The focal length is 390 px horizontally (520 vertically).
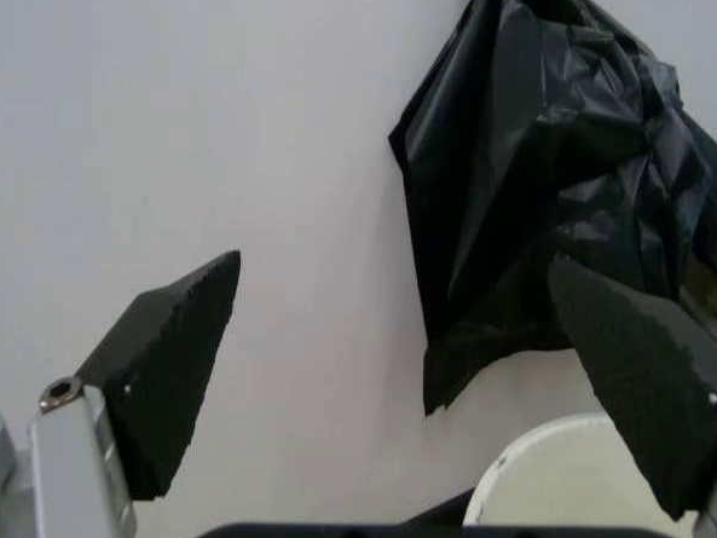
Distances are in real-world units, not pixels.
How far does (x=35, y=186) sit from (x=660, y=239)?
56.1 centimetres

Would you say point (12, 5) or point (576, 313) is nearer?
point (576, 313)

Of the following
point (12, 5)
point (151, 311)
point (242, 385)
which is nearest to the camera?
point (151, 311)

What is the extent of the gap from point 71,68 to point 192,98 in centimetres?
10.5

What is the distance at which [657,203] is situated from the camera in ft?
1.04

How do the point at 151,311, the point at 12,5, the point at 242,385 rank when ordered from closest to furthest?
1. the point at 151,311
2. the point at 12,5
3. the point at 242,385

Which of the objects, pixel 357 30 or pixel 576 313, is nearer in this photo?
pixel 576 313

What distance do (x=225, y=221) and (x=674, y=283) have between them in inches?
16.38

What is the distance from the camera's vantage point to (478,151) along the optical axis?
40.6cm

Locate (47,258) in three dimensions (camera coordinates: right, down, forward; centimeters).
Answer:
(-31.0, -0.8, 38.9)

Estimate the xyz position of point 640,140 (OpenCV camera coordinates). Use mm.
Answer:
(236, -80, 323)

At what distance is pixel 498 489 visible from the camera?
32.7 centimetres

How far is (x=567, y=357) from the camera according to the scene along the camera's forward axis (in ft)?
1.87

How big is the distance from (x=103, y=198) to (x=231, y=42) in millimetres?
172

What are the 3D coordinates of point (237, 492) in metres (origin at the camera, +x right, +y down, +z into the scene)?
(-0.154, 0.214, 0.500)

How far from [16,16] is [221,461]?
0.40 meters

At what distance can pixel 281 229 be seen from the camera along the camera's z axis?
435 millimetres

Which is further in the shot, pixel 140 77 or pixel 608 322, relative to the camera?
pixel 140 77

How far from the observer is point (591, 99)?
0.32 metres

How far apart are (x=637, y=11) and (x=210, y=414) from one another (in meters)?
0.63

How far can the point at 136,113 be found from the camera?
1.239 ft

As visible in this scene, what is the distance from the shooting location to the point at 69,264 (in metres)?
0.40

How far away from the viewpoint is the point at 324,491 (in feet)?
1.74
